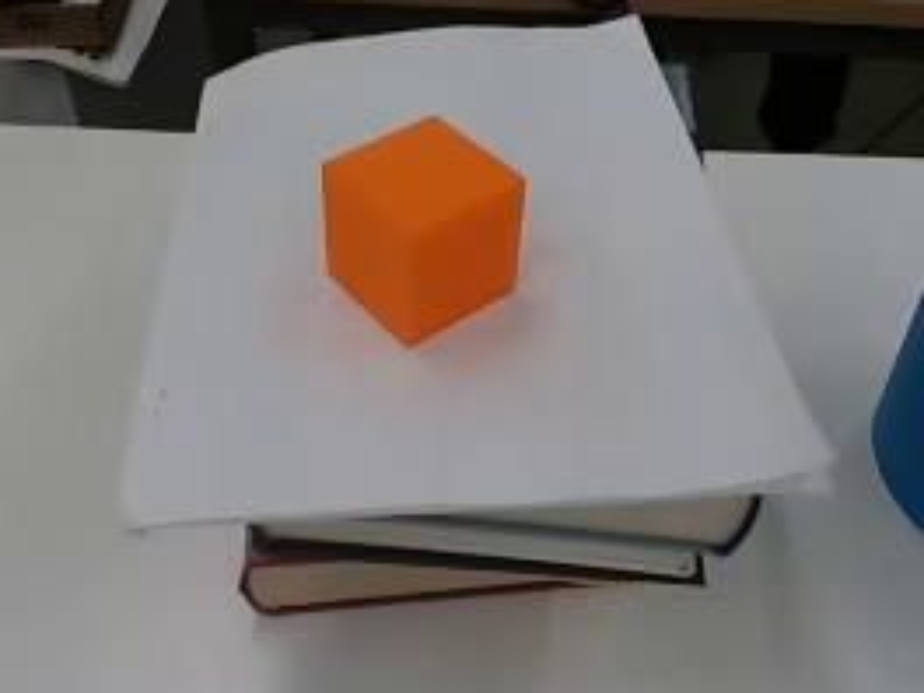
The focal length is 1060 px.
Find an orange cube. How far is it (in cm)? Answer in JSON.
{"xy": [421, 229], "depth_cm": 33.7}
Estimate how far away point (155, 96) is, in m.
1.667
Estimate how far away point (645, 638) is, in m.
0.467
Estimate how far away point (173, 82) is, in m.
1.687
